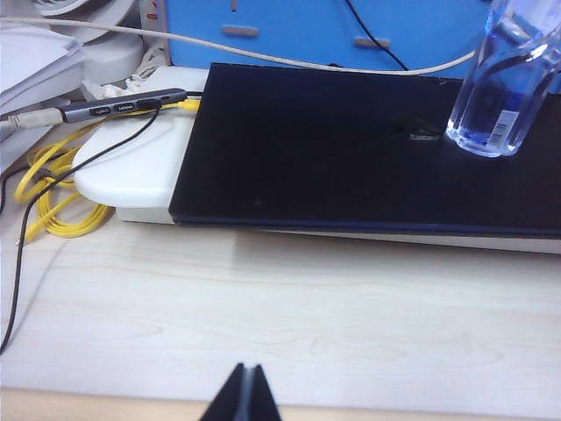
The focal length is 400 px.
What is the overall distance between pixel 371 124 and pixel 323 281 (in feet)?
0.437

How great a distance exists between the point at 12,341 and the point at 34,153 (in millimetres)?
177

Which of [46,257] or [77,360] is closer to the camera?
[77,360]

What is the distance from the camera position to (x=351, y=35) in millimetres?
455

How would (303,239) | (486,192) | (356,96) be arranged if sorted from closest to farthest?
(486,192), (303,239), (356,96)

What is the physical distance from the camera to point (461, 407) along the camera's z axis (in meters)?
0.219

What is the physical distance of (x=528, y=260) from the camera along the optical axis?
0.310 meters

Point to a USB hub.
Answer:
[124,105]

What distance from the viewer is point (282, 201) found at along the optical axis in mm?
237

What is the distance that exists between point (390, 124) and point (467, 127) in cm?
5.8

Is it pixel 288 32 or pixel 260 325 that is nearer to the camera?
pixel 260 325

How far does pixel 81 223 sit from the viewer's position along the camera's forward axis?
11.61 inches

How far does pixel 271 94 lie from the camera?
0.357m

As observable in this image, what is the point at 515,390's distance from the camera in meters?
0.229

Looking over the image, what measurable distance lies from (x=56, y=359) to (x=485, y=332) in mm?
260

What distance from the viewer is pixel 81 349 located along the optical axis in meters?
0.230

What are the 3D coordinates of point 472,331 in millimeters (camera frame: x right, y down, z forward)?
(119, 77, 258)

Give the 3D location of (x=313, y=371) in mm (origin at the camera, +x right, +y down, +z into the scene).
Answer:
(15, 92, 230)
